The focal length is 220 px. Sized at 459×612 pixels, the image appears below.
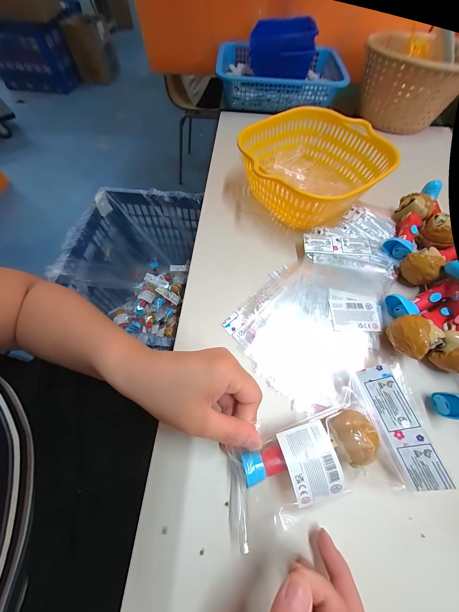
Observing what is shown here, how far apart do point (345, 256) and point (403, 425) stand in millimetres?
210

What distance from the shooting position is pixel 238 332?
26.5cm

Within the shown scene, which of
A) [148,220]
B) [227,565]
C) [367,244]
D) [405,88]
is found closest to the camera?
[227,565]

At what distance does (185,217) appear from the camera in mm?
939

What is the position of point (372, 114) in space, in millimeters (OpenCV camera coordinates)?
(323, -432, 487)

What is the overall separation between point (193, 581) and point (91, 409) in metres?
0.288

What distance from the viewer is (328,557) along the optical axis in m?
0.166

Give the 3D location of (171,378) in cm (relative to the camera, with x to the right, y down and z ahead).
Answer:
(-4.7, 5.8, 17.3)

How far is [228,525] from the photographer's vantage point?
0.186 m

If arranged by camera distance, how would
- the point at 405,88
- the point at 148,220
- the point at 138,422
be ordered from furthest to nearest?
1. the point at 148,220
2. the point at 405,88
3. the point at 138,422

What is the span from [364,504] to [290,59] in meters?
0.781

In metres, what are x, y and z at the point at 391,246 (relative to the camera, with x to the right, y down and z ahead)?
(0.230, -0.084, 0.306)

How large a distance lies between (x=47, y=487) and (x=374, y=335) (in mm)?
498

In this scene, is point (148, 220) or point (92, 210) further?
point (148, 220)

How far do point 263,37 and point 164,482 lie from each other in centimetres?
81.4

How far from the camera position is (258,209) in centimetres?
36.3

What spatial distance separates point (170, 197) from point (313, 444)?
928 millimetres

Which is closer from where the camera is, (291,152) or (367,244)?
(367,244)

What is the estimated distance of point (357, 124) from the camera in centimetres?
34.9

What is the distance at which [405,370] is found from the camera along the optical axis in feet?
0.817

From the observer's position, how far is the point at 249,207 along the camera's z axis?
0.366m

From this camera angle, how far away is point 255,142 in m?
0.355

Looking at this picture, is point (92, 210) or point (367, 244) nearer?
point (367, 244)
